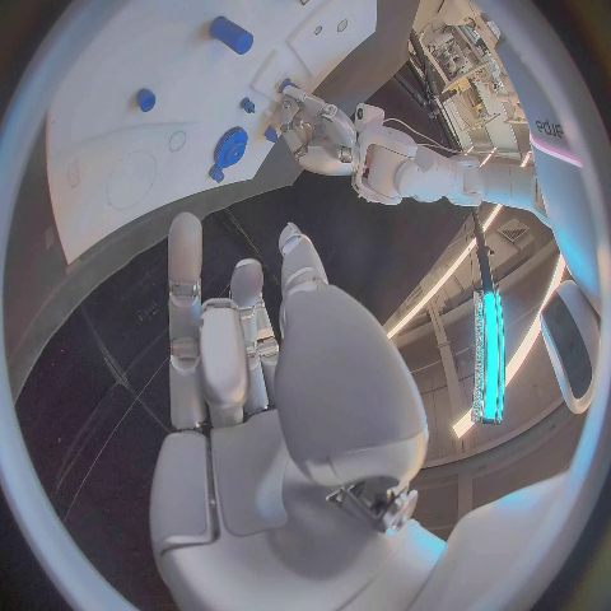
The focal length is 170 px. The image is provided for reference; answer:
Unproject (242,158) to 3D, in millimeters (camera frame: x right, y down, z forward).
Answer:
(-112, -228, 275)

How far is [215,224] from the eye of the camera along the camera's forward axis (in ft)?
2.526

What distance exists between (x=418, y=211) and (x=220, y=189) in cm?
130.6

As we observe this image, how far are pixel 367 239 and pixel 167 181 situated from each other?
3.774ft

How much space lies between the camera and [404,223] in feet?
3.458

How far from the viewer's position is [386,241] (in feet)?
3.600

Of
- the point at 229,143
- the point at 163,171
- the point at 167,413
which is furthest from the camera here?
the point at 167,413

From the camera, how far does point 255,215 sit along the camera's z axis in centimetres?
87.5

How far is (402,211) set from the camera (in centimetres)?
102.5

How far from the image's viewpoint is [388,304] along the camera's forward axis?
1.247 m

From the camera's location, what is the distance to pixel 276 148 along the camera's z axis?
35.0cm

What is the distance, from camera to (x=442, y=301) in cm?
259.6

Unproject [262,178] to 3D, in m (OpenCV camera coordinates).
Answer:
(-0.108, -0.294, 0.440)

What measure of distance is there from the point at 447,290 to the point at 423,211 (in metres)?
2.475

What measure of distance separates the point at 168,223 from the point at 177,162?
0.361 ft

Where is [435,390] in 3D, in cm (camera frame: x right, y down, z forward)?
(208.1, 104.4, 202.2)

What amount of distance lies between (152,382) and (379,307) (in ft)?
4.705

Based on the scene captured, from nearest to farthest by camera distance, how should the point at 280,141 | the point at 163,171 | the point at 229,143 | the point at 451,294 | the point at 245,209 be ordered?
1. the point at 163,171
2. the point at 229,143
3. the point at 280,141
4. the point at 245,209
5. the point at 451,294

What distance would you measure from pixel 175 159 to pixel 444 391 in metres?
3.139

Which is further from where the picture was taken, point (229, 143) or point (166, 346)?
point (166, 346)

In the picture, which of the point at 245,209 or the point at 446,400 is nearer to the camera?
the point at 245,209

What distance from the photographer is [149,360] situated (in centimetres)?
49.7

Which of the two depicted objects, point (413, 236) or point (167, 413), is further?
point (413, 236)
